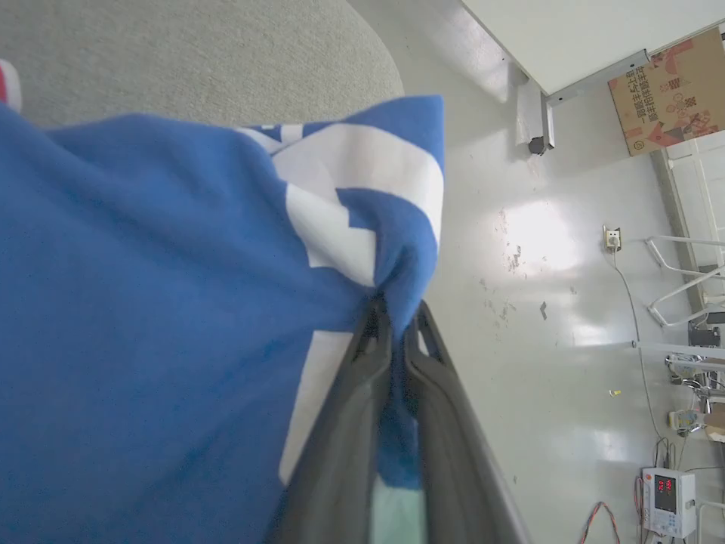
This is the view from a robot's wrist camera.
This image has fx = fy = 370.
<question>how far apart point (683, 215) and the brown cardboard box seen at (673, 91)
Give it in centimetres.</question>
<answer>117.3 cm.</answer>
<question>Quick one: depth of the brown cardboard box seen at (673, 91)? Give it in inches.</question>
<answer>72.0 in.</answer>
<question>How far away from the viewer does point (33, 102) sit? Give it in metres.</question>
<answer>0.147 m.</answer>
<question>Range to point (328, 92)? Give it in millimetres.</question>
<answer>258 mm.</answer>
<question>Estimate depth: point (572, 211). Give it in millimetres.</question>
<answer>1502 mm.</answer>
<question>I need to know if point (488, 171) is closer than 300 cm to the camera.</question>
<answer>Yes.</answer>
